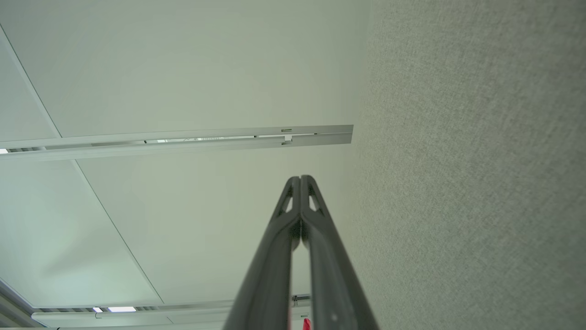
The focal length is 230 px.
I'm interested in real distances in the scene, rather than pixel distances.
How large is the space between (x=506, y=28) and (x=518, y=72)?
0.093 feet

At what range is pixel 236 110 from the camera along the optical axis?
73.4 cm

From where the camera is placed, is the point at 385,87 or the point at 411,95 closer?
the point at 411,95

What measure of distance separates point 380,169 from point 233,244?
96.0cm

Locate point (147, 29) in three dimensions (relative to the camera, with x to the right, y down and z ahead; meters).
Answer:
(-0.394, -0.373, 0.601)

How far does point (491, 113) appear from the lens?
0.136 m

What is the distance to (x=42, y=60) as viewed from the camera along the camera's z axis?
2.043 ft

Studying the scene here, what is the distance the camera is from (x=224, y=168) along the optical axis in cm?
85.2

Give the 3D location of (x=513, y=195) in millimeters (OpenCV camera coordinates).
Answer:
(127, 17, 125)

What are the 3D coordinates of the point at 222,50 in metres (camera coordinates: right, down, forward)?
(-0.197, -0.328, 0.638)

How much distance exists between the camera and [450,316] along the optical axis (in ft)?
0.573

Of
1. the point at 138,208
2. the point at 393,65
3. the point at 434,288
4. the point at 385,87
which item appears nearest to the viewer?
the point at 434,288

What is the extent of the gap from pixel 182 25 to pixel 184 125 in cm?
29.8

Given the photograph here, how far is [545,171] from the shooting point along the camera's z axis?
10.8 centimetres

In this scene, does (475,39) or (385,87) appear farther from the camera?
(385,87)

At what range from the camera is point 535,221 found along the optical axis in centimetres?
11.4

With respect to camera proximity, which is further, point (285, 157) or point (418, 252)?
point (285, 157)

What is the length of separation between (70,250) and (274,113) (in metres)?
1.202

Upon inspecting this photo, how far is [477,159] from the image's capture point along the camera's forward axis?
148mm

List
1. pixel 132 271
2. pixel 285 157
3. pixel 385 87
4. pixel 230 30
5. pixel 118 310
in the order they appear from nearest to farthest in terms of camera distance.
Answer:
1. pixel 385 87
2. pixel 230 30
3. pixel 285 157
4. pixel 132 271
5. pixel 118 310

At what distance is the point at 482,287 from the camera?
0.147 m

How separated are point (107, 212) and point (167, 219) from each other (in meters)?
0.243

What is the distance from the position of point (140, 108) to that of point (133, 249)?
73.0cm
